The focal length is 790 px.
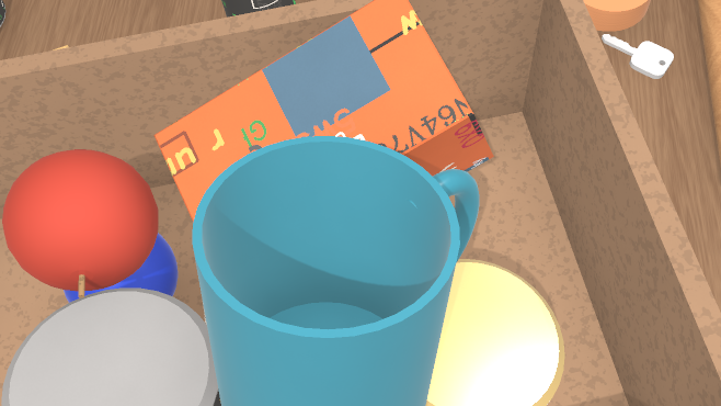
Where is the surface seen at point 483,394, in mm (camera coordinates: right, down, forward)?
(53, 83, 339)

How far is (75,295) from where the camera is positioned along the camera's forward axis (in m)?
0.402

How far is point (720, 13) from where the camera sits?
0.491m

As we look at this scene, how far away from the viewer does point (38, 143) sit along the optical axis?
427 millimetres

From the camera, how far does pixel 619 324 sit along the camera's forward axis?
15.32 inches

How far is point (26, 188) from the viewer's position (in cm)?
33.6

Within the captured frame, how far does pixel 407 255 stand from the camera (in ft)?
1.013

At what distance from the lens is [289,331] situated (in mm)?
229

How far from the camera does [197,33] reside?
385 mm

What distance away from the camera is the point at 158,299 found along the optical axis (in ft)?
1.122
